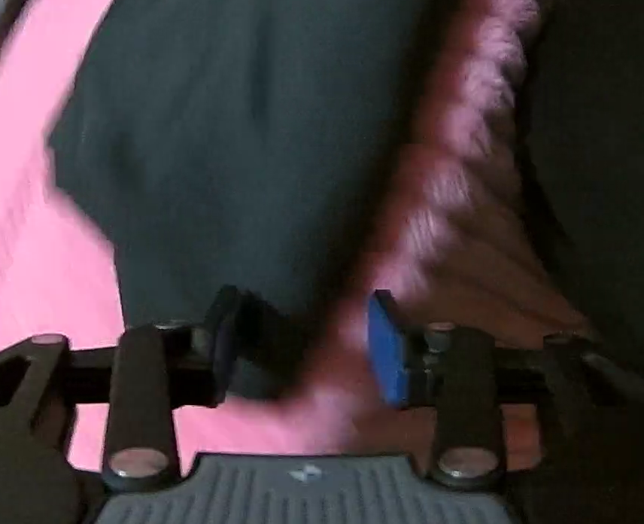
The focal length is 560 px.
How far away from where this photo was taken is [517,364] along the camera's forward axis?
94 mm

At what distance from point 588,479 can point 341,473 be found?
0.031 m

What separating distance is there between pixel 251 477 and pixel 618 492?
4.5cm

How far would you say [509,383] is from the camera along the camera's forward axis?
0.093 m

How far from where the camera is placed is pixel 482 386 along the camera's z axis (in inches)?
3.40

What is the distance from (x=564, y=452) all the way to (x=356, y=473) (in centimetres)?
2.7

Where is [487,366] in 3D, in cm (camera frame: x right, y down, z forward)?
(2.8, 1.8, 9.3)

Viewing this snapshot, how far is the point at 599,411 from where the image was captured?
0.242ft

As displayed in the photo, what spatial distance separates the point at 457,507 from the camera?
0.201ft

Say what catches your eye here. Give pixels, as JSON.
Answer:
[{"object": "black garment", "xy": [284, 25]}, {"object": "pink bedcover", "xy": [13, 169]}]

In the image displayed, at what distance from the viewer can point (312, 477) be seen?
0.067 m

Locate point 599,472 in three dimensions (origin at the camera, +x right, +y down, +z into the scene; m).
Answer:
(0.035, 0.028, 0.062)

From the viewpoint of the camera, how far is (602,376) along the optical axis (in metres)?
0.089

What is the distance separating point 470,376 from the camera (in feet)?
0.294
